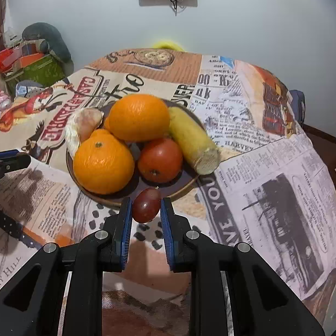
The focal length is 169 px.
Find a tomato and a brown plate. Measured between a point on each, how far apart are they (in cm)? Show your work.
Tomato: pixel (160, 160), depth ~ 16.8 cm
Brown plate: pixel (185, 184), depth ~ 17.7 cm
Gap across the image ~ 3.9 cm
Depth gap = 17.7 - 16.8 = 0.9 cm
Distance = sqrt(gap across the image**2 + depth gap**2) = sqrt(3.9**2 + 0.9**2) = 4.0 cm
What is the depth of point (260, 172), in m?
0.193
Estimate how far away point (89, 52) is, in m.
1.195
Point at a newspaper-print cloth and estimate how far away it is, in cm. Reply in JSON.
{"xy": [271, 155], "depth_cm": 20.5}
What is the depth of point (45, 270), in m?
0.048
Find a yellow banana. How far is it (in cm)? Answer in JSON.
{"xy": [194, 147], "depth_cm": 16.5}
